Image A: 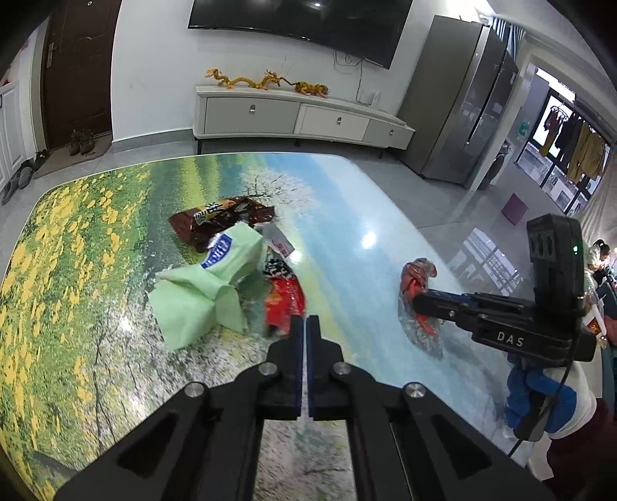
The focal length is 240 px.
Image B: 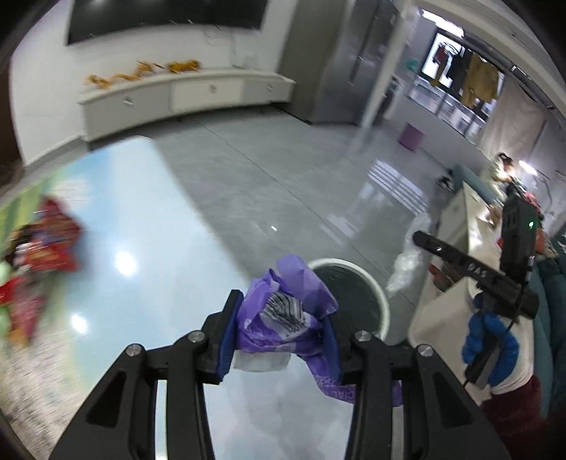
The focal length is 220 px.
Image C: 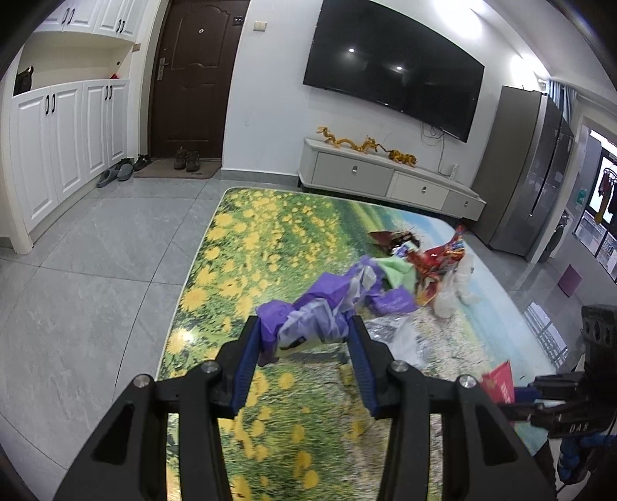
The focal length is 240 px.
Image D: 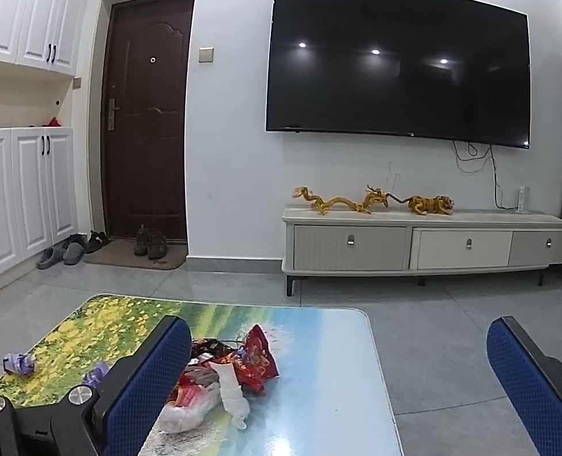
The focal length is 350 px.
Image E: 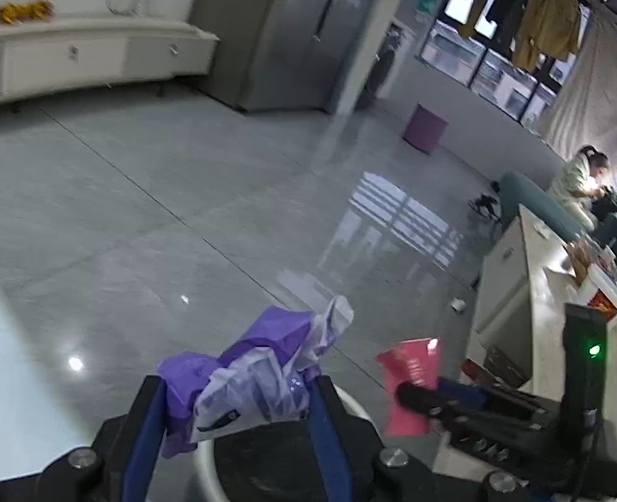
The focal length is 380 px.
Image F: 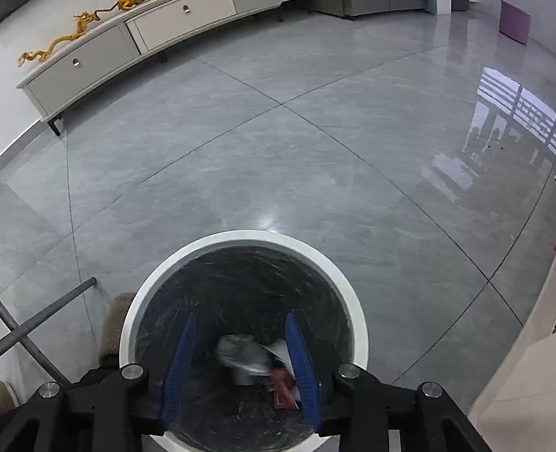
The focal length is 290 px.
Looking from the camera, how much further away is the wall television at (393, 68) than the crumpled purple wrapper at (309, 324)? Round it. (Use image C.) 45 inches.
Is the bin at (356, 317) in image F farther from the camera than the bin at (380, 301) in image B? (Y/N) N.
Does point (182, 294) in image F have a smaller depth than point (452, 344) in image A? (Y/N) N.
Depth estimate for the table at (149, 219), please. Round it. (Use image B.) 9 inches.
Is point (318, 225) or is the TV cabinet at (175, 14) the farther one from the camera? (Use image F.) The TV cabinet at (175, 14).
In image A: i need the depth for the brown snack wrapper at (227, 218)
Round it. 8 inches.
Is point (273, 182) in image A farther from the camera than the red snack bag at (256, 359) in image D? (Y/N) N.
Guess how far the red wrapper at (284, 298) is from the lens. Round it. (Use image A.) 7 inches.
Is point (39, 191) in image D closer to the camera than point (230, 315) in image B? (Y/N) N.
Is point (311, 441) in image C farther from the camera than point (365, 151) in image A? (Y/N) N.
